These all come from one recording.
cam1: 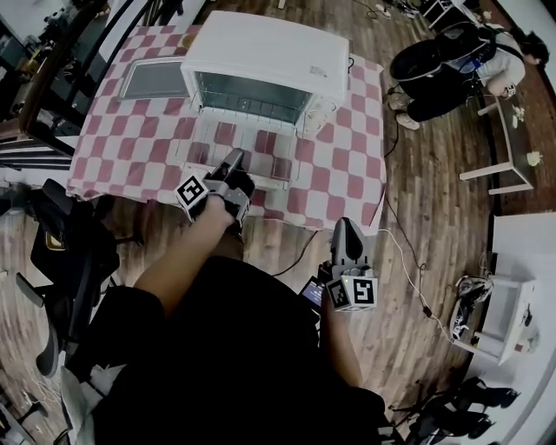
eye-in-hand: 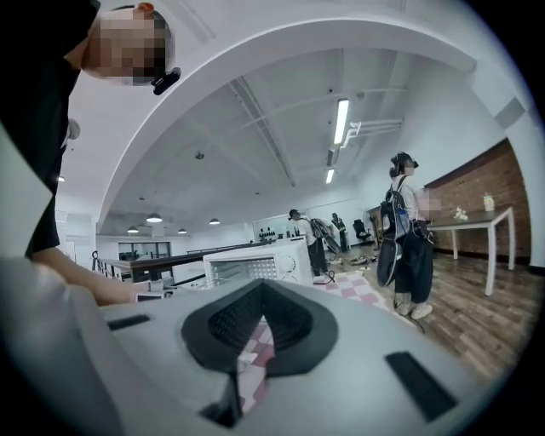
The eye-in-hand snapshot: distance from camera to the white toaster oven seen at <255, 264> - 0.71 metres.
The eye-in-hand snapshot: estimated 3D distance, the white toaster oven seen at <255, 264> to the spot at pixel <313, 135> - 3.52 metres.
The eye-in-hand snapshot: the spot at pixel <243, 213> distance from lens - 5.80 metres.
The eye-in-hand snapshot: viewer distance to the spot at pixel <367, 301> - 0.35 metres.
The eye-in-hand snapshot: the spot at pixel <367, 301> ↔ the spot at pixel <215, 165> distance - 4.33 metres.
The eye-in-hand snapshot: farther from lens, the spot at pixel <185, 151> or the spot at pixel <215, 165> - The spot at pixel <215, 165>.
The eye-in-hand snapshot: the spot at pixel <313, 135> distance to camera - 2.93 metres.
